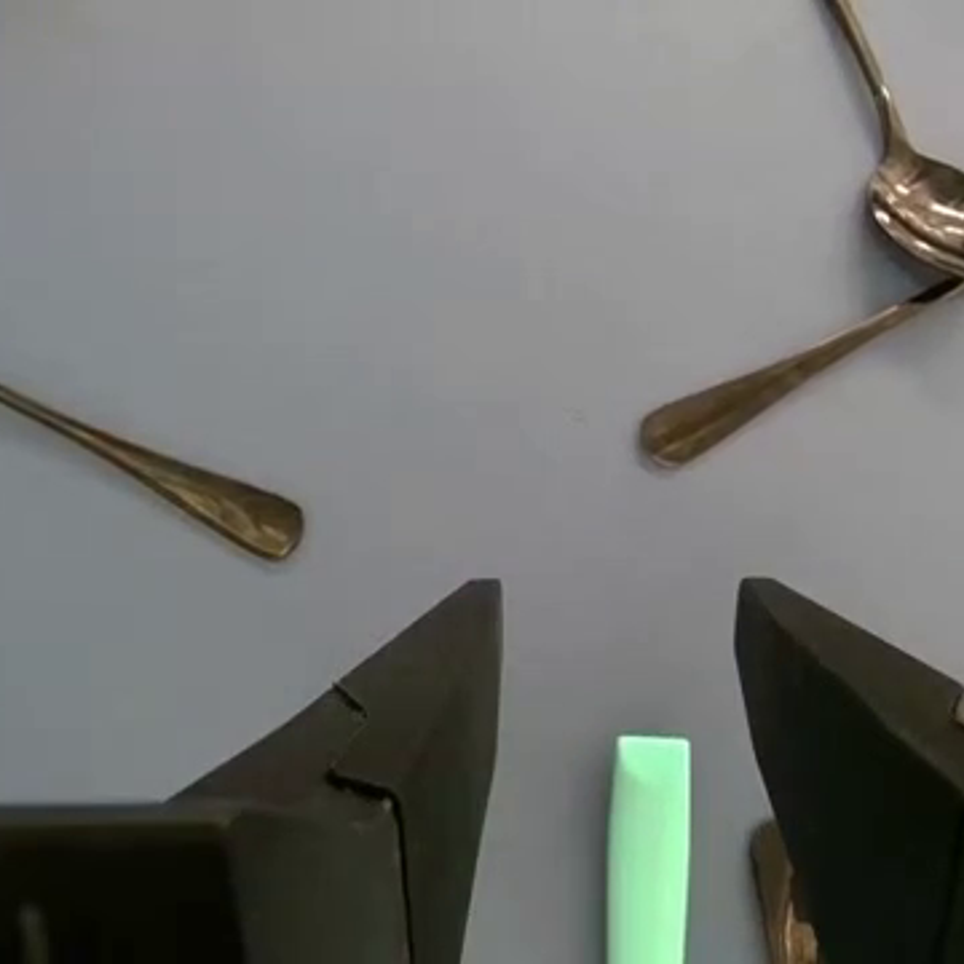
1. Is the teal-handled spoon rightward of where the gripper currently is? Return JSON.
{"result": true}
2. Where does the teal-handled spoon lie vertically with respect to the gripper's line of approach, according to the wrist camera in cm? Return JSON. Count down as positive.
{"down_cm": 9.6}
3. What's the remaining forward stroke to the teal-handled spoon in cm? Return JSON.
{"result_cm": 7.4}
